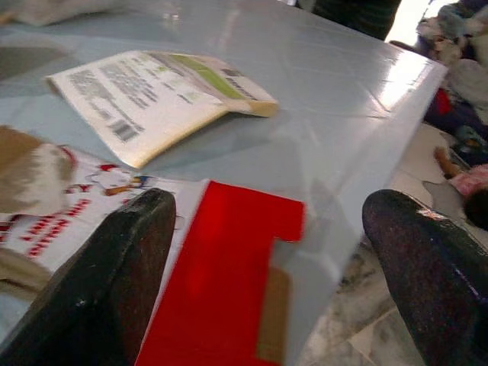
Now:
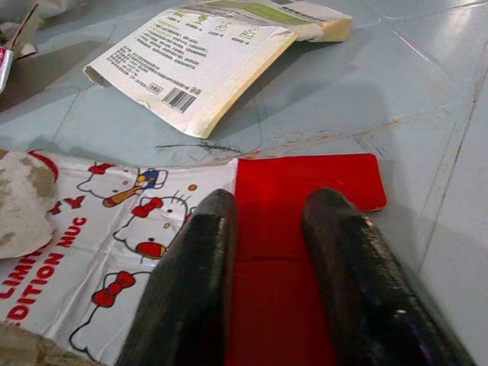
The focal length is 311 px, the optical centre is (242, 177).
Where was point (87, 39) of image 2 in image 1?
[53, 46]
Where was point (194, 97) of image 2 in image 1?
[136, 133]
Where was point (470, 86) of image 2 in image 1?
[338, 178]
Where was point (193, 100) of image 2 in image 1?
[134, 134]
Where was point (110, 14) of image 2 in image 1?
[81, 29]
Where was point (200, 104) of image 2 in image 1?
[139, 140]
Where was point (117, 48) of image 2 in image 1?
[81, 69]
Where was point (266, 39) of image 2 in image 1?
[204, 104]
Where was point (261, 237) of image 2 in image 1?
moved
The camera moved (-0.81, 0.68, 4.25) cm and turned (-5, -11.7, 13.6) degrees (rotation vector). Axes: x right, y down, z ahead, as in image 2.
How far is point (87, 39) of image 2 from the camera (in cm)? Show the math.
Same point in image 1: (53, 46)
Lens distortion: small
Corrected for the turn = (53, 46) rotated by (5, 11.7, -13.6) degrees = (101, 67)
Shift in y = 67 - 39 = 28 px
Pixels from centre = 67 - 177 = -110 px
Depth = (focal length * move down - pixels from centre * move ahead) / shift = (311 * 0.68 - (-110) * 4.25) / 28 = (211.48 - (-467.5)) / 28 = 678.98 / 28 = 24.2 cm
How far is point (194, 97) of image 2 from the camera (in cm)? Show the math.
Same point in image 1: (136, 133)
Lens distortion: small
Corrected for the turn = (136, 133) rotated by (5, 11.7, -13.6) degrees = (192, 126)
Shift in y = 126 - 97 = 29 px
Pixels from centre = 126 - 177 = -51 px
Depth = (focal length * move down - pixels from centre * move ahead) / shift = (311 * 0.68 - (-51) * 4.25) / 29 = (211.48 - (-216.75)) / 29 = 428.23 / 29 = 14.8 cm
